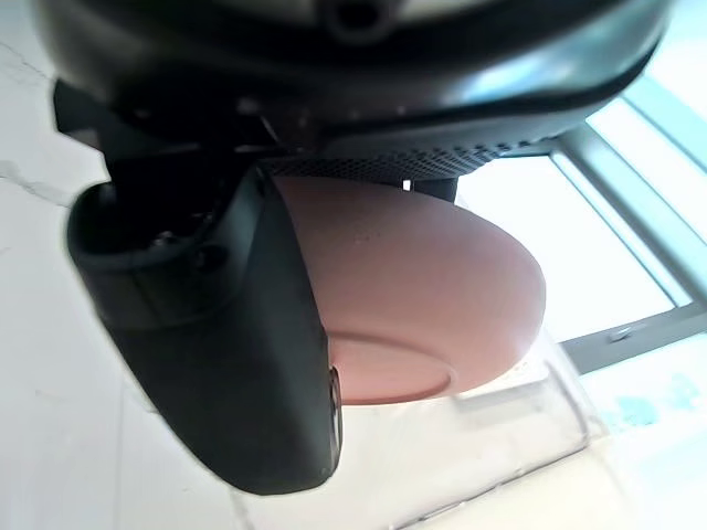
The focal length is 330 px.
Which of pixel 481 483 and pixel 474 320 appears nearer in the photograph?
pixel 474 320

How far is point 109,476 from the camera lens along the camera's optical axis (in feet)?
1.572

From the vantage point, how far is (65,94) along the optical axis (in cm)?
5.1

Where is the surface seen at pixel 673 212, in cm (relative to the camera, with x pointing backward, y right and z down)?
(-159.3, 154.2, -28.3)

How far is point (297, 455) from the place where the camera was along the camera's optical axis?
0.073m

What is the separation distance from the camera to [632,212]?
66.74 inches

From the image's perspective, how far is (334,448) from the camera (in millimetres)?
90

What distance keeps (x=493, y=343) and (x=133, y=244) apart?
9.5cm

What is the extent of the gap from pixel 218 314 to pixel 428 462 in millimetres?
630

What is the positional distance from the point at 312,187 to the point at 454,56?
0.044m

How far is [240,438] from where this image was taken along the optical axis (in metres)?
0.066

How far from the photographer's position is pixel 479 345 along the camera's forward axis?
10.0 cm

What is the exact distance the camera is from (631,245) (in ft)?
5.476

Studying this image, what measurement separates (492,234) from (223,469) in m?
0.086

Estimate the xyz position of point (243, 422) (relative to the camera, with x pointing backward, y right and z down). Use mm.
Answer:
(-64, -21, 29)

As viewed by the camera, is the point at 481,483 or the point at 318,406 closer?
the point at 318,406

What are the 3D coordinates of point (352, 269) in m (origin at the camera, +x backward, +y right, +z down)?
(-0.082, -0.001, 0.000)

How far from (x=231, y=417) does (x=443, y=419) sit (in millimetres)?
635

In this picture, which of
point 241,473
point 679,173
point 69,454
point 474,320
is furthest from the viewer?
point 679,173

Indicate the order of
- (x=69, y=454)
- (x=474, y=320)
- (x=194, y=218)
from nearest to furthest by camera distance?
(x=194, y=218) < (x=474, y=320) < (x=69, y=454)

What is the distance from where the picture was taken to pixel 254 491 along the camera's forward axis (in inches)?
3.05

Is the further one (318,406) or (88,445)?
(88,445)

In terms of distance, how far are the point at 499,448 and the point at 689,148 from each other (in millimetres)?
1751
